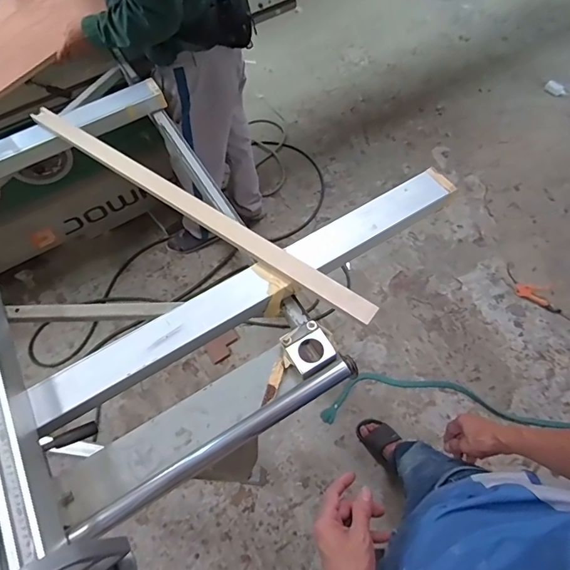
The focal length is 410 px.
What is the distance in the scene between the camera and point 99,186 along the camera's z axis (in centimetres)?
161.0

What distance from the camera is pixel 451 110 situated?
6.668 feet

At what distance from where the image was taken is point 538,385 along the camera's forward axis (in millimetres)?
1419

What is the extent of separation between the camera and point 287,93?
7.390 ft

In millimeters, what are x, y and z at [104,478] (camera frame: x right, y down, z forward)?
(-264, 283, 596)

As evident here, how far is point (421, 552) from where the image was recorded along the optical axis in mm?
448

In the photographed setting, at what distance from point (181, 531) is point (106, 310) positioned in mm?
896

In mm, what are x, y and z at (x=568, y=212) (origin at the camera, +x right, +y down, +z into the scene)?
(1219, -311, 1747)

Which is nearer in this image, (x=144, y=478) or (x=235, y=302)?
(x=144, y=478)

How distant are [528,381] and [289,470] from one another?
0.886m

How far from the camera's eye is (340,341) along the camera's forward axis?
1.541 meters

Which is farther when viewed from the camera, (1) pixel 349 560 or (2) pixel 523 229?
(2) pixel 523 229

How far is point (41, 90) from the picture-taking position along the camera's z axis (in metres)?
1.092

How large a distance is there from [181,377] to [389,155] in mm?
1366

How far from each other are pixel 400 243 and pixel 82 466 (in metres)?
1.425

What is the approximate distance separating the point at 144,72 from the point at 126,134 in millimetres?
287

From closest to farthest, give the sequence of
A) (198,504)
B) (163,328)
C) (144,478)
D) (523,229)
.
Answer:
1. (144,478)
2. (163,328)
3. (198,504)
4. (523,229)

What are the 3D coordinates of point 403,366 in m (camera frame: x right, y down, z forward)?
(0.429, 0.297, 1.476)

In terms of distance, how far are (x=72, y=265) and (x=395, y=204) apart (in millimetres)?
1448

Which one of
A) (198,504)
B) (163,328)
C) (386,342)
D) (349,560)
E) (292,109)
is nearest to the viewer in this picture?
(349,560)

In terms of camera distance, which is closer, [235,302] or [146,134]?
[235,302]

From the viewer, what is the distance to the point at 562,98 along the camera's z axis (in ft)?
6.724

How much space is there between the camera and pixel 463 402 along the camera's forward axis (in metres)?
1.406
